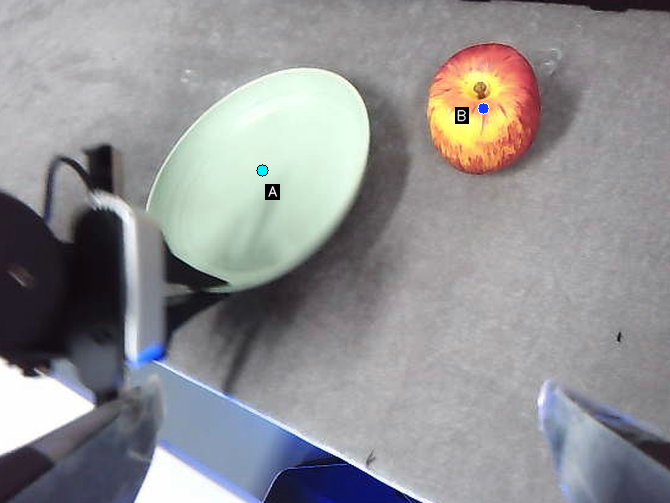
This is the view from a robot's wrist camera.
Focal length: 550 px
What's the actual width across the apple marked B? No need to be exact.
Roughly 66 millimeters.
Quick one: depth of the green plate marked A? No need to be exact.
Around 452 millimeters.
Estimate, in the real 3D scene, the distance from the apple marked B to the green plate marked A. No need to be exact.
My estimate is 200 millimeters.
